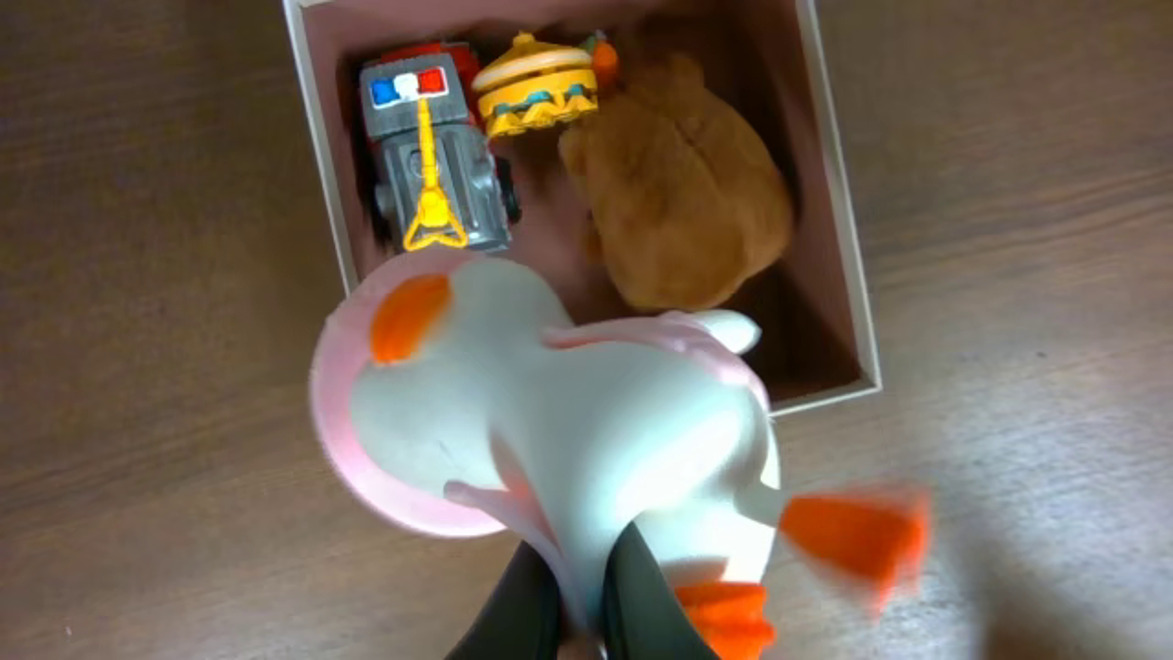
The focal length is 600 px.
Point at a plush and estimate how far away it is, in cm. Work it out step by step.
Location: (666, 158)
Opposite edges: (602, 101), (741, 282)
Span in pixels = √((741 − 602)² + (282 − 101)²) = 228 px
Actual span ≈ 9.6 cm
Distance = focal length × actual span / span in pixels = 600 × 9.6 / 228 = 25.3 cm
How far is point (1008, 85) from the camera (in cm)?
31.9
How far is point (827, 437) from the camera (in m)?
0.325
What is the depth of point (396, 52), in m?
0.249
